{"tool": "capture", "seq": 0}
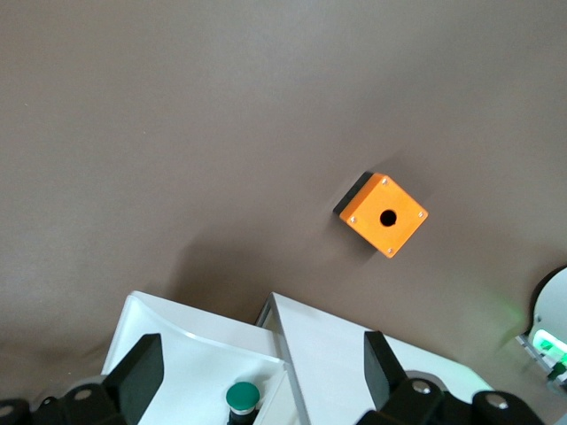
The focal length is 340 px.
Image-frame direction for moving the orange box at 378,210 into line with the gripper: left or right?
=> left
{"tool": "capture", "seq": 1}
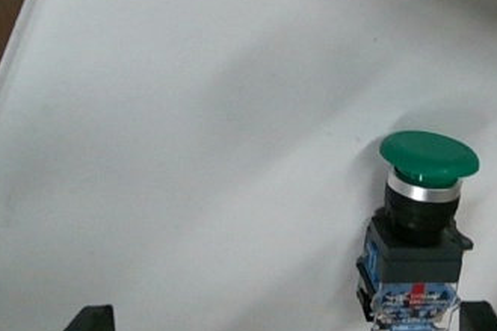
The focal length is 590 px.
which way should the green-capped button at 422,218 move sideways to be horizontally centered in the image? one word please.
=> left
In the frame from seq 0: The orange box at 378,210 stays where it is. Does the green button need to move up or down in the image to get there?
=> up
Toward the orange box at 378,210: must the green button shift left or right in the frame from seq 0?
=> right
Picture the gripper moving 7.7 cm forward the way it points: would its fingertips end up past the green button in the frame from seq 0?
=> nope
